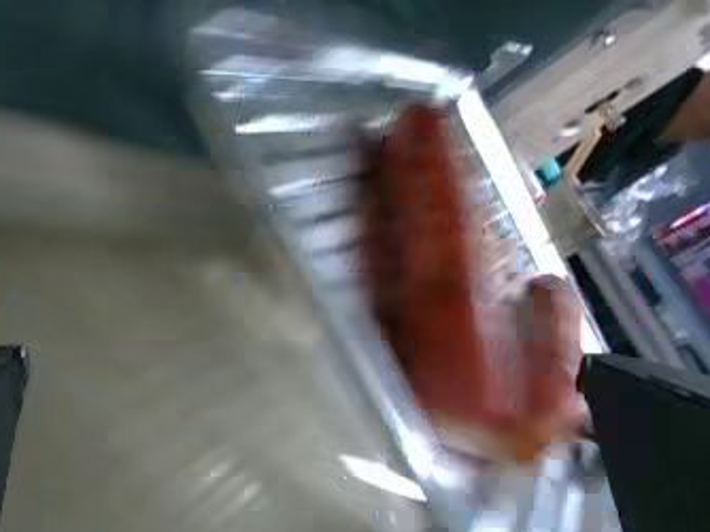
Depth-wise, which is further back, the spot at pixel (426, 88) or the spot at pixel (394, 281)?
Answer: The spot at pixel (426, 88).
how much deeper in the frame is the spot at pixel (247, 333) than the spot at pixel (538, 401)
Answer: 8.2 centimetres.
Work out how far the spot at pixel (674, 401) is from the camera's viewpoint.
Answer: 8.9 centimetres.
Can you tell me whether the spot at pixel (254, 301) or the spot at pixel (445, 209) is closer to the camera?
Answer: The spot at pixel (445, 209).
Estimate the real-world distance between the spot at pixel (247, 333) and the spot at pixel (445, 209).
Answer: 9.5 centimetres.
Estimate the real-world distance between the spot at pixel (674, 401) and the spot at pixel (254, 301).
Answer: 22.9 centimetres.
